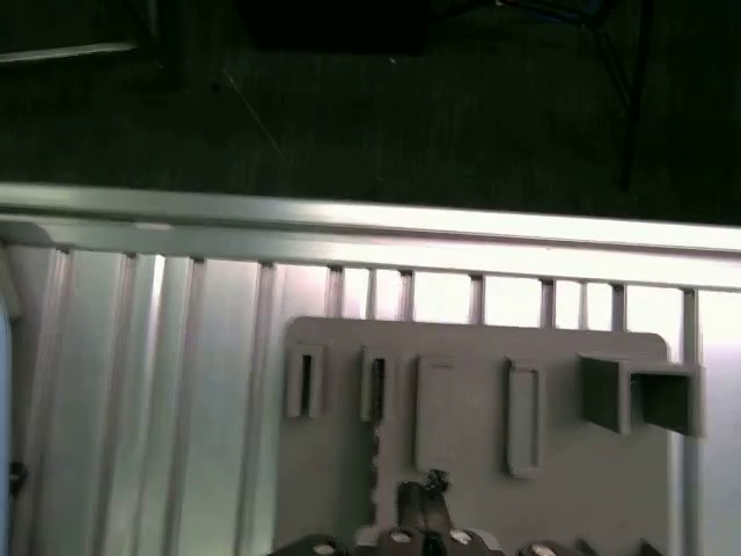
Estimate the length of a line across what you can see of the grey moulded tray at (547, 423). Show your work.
True span: about 20.7 cm
Opposite edges: (281, 430), (667, 449)
Apparent span = sqrt((667 - 281)^2 + (449 - 430)^2) = 386 px
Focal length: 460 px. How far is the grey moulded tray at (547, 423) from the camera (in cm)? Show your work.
Distance from the camera = focal length * true span / apparent span = 460 * 20.7 / 386 = 24.7 cm
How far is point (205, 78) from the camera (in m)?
1.11
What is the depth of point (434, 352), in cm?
24.6
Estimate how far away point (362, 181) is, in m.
1.08
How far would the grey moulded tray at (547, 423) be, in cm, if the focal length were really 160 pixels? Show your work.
Distance from the camera = focal length * true span / apparent span = 160 * 20.7 / 386 = 8.6 cm
